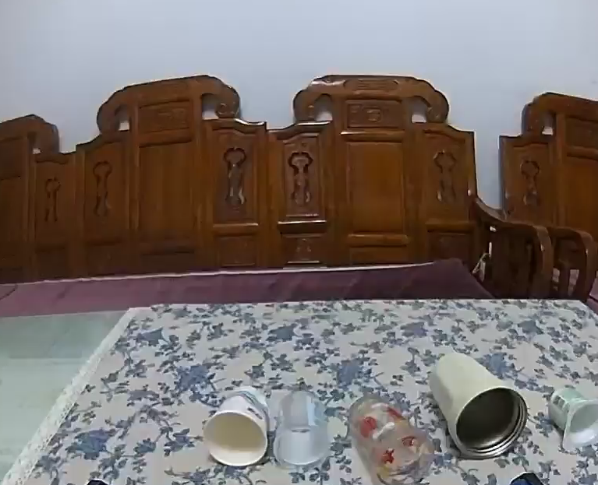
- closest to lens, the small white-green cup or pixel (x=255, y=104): The small white-green cup.
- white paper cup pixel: (x=238, y=426)
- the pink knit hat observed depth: Pink knit hat not visible.
